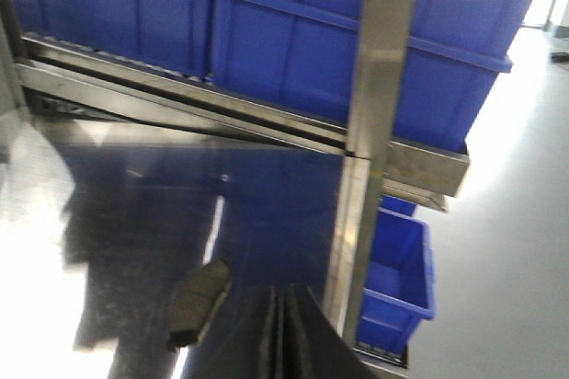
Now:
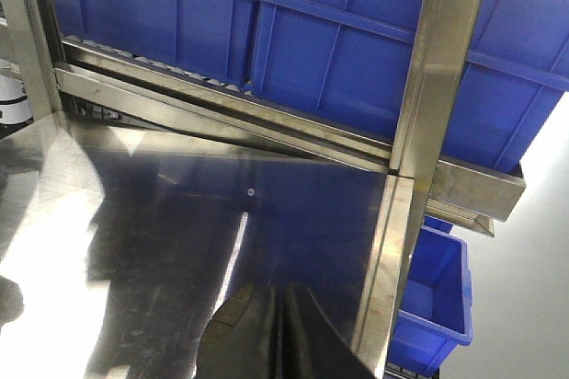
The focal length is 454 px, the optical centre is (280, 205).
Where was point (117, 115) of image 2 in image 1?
[81, 108]
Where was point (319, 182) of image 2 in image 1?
[281, 165]
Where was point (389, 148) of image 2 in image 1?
[344, 131]
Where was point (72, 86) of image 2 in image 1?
[34, 81]
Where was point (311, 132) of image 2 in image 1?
[271, 119]
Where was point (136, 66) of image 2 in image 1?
[98, 60]
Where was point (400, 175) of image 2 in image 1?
[356, 156]
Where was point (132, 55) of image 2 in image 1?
[94, 50]
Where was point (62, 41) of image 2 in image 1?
[23, 37]
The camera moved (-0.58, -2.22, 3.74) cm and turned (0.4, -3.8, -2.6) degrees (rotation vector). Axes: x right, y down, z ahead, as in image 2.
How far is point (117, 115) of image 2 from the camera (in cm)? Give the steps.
Match in image 1: (81, 108)
Lens distortion: small
Corrected for the turn = (81, 108) rotated by (-0.4, 3.8, 2.6) degrees = (121, 106)
Disparity in y = 106 − 115 = -9 px, too small to triangulate
Depth ≈ 79.9 cm
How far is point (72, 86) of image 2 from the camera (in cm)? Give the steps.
Match in image 1: (34, 81)
Lens distortion: small
Corrected for the turn = (34, 81) rotated by (-0.4, 3.8, 2.6) degrees = (78, 78)
Disparity in y = 78 − 86 = -8 px, too small to triangulate
Depth ≈ 77.1 cm
